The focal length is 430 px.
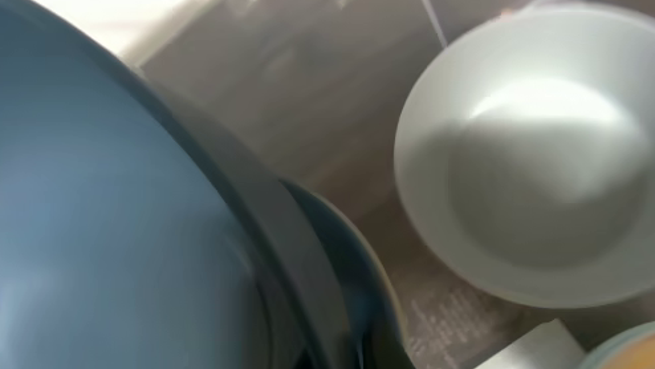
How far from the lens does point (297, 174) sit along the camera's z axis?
275 mm

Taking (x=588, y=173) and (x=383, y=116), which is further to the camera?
(x=383, y=116)

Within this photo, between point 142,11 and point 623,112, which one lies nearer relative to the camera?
point 623,112

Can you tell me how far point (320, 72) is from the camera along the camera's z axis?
0.956 feet

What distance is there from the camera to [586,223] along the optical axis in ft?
0.632

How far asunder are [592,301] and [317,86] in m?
0.203

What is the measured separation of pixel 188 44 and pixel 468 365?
30.5cm

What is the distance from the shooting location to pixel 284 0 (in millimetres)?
324

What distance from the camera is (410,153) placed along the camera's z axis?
18.9cm

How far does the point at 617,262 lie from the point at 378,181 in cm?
12.6

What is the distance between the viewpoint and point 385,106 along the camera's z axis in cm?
26.5

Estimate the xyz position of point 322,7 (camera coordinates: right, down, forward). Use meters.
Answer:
(-0.003, -0.126, 0.308)

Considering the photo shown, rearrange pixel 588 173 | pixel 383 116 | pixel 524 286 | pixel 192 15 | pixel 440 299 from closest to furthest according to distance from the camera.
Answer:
pixel 524 286 → pixel 588 173 → pixel 440 299 → pixel 383 116 → pixel 192 15

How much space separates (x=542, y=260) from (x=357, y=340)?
0.145 metres

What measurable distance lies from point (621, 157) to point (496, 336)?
10.3cm

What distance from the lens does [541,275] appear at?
0.607 ft

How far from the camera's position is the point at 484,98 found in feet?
0.682

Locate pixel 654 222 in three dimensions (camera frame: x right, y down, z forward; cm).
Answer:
(13.4, 1.5, 16.9)

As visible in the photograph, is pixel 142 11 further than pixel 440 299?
Yes

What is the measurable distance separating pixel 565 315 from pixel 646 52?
120 mm

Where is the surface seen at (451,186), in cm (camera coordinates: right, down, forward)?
(6.3, 0.1, 21.5)

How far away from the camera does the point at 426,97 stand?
190 millimetres

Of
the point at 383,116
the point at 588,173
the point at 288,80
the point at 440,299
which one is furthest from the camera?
the point at 288,80
